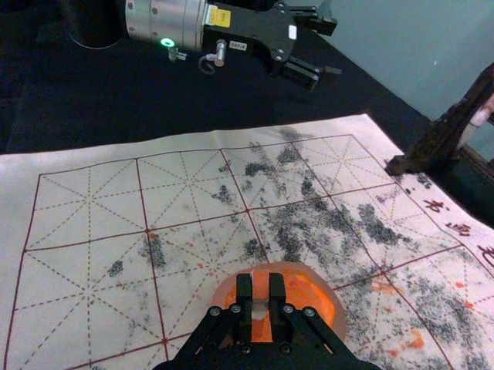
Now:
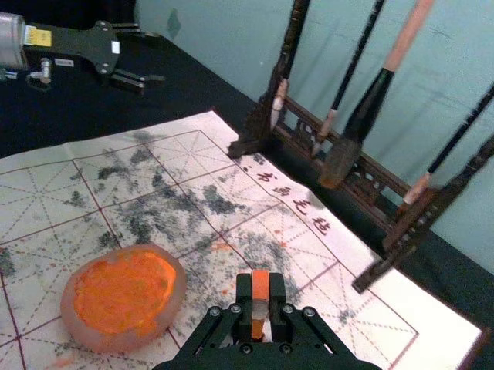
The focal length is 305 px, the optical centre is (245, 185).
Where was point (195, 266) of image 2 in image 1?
[352, 306]
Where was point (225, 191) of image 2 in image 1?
[384, 215]
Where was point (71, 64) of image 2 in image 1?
[244, 48]
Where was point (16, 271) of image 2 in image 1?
[166, 264]
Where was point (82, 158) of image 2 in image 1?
[230, 149]
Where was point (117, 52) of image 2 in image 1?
[294, 37]
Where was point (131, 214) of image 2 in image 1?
[279, 223]
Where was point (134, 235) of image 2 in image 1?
[282, 249]
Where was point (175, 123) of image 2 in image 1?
[324, 123]
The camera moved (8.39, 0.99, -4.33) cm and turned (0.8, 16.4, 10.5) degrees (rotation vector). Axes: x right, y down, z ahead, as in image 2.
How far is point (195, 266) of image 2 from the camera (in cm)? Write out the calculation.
Match in image 1: (352, 306)
Lens distortion: small
With the camera's turn undone = (352, 306) rotated by (-0.8, -16.4, -10.5) degrees = (280, 290)
Parallax in x = 280 - 195 = 85 px
Pixels from centre = 280 - 245 = 35 px
Depth = (focal length · move right - pixels from centre · move ahead) / parallax = (305 · 8.39 - 35 · (-4.33)) / 85 = (2558.95 - (-151.55)) / 85 = 2710.5 / 85 = 31.9 cm
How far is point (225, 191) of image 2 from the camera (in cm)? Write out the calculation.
Match in image 1: (384, 215)
Lens distortion: small
With the camera's turn undone = (384, 215) rotated by (-0.8, -16.4, -10.5) degrees = (292, 201)
Parallax in x = 292 - 225 = 67 px
Pixels from centre = 292 - 245 = 47 px
Depth = (focal length · move right - pixels from centre · move ahead) / parallax = (305 · 8.39 - 47 · (-4.33)) / 67 = (2558.95 - (-203.51)) / 67 = 2762.46 / 67 = 41.2 cm
